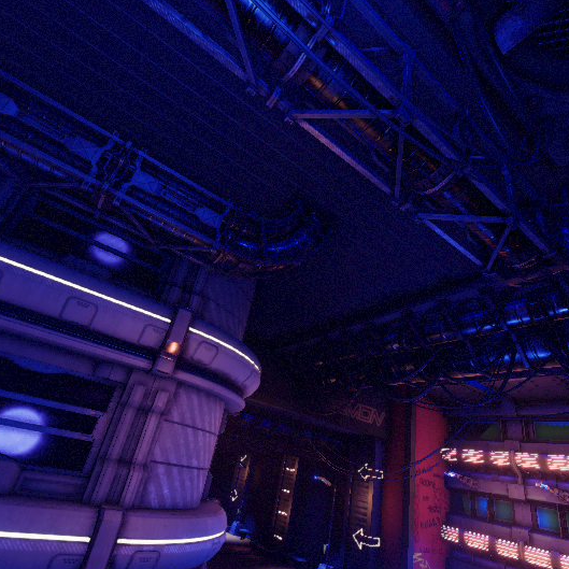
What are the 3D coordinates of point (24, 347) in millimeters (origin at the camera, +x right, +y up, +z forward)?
(-5878, -1469, 7985)

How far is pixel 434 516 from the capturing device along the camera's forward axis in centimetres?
2097

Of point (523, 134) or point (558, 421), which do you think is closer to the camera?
point (523, 134)

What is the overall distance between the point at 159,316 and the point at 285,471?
26.9 metres

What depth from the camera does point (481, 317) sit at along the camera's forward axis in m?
11.4

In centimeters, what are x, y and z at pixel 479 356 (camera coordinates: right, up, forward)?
(670, -250, 1141)

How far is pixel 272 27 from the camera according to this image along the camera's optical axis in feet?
12.3

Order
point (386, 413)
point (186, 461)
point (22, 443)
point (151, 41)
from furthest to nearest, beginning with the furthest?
1. point (386, 413)
2. point (186, 461)
3. point (22, 443)
4. point (151, 41)

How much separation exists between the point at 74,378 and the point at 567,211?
38.0ft

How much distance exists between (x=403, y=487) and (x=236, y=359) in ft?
57.7

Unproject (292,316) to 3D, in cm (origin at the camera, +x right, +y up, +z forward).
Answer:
(40, -161, 1651)

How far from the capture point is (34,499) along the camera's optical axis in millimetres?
6857

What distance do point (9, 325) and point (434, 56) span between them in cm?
960

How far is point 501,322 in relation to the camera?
10666mm

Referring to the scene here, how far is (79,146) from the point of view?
6539 millimetres

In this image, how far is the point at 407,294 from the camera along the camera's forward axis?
12707 millimetres

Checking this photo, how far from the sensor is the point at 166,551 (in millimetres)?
7326

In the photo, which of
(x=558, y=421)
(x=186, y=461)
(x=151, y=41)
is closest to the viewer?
(x=151, y=41)

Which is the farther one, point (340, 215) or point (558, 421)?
point (558, 421)

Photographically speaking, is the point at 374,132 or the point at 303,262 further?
the point at 303,262

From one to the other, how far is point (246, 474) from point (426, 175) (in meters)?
37.0

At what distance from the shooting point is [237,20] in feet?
11.9

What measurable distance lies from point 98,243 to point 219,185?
12.1ft
